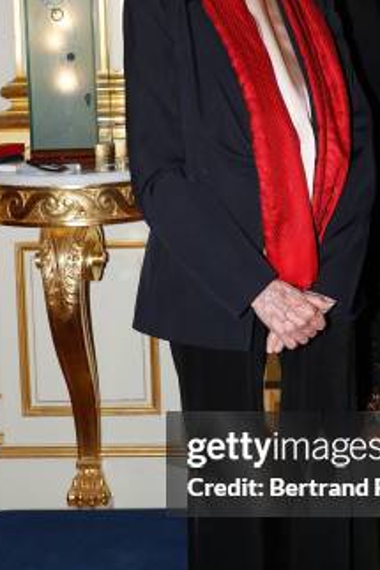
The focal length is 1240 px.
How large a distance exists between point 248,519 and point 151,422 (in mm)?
1492

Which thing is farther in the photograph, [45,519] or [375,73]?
[45,519]

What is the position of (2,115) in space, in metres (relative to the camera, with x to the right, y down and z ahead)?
(-0.50, -0.46, 3.37)

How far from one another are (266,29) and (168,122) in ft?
0.74

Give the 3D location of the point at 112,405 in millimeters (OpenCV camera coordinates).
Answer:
(-218, 337, 3487)

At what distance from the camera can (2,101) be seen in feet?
11.2

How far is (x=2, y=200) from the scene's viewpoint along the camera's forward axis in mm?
3031

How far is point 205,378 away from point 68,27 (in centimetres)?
146

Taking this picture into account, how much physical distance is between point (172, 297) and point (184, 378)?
0.46 feet

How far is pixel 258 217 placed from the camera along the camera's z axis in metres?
1.96

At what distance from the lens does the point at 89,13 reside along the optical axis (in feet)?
10.4

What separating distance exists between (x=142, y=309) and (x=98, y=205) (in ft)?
3.29

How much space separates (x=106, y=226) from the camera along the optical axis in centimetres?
340

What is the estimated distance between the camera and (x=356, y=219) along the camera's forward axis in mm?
2050

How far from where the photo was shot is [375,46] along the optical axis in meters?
2.47

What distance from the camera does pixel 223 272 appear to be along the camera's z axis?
1921 millimetres

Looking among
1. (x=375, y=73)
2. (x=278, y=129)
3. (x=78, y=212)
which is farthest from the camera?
(x=78, y=212)

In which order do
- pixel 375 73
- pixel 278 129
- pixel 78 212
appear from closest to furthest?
1. pixel 278 129
2. pixel 375 73
3. pixel 78 212

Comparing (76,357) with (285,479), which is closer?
(285,479)

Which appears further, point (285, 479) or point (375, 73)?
point (375, 73)

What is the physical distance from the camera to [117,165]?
312 centimetres

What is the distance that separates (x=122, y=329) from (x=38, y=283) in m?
0.26

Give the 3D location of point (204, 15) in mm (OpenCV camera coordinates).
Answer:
(22, -424, 1944)
